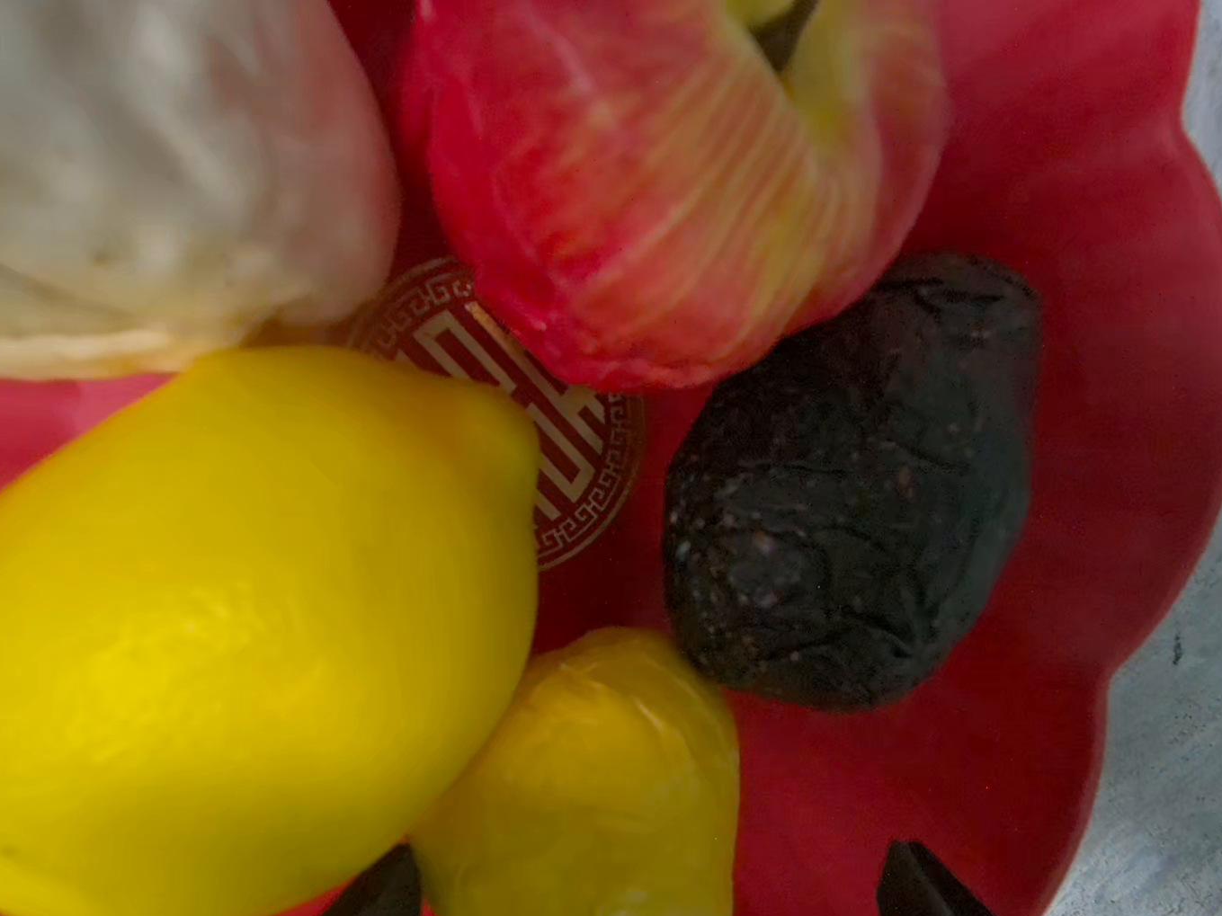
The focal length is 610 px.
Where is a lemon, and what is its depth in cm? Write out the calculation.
Location: (191, 668)
Edge pixels: (74, 441), (373, 859)
Size in the image = sqrt((373 - 74)**2 + (859 - 441)**2) = 514 px
Actual size ~ 5.6 cm
Distance from the camera = focal length * actual size / size in the image = 610 * 5.6 / 514 = 6.6 cm
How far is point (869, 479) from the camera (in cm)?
8.5
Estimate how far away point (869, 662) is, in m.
0.09
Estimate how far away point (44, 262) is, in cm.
5.2
